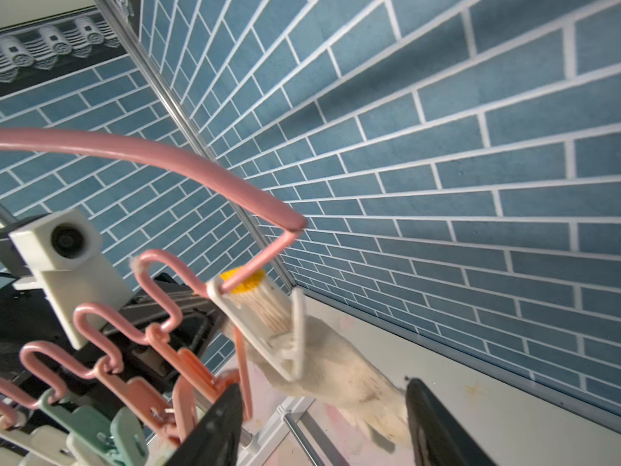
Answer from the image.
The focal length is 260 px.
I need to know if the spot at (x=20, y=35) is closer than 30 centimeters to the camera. No
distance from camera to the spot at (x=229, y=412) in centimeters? 8.1 centimeters from the camera.
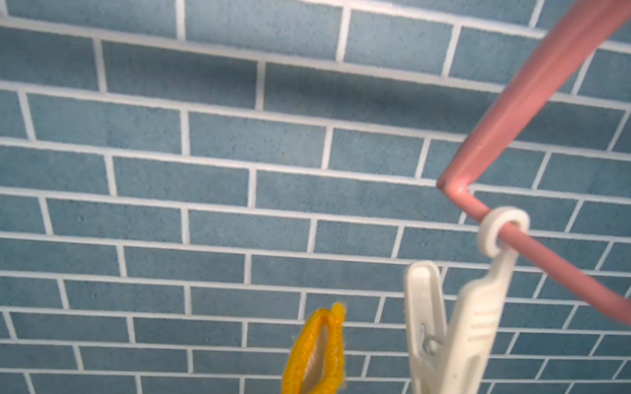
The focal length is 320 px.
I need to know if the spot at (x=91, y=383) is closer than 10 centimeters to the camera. No
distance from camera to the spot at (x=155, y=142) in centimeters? 25.5 centimeters from the camera.
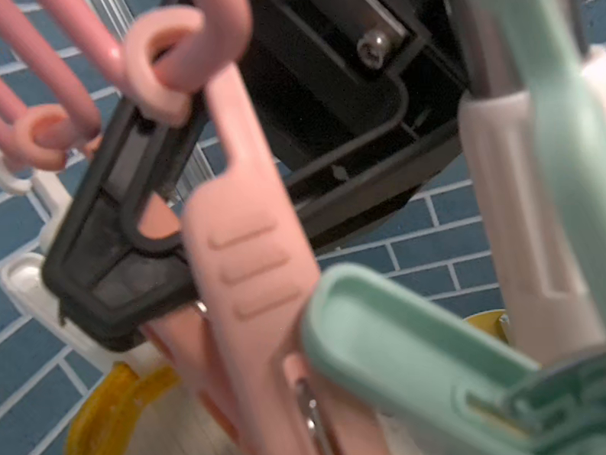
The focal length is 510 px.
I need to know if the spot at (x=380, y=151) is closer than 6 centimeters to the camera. No
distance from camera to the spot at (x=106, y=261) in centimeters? 8.8 centimeters from the camera.
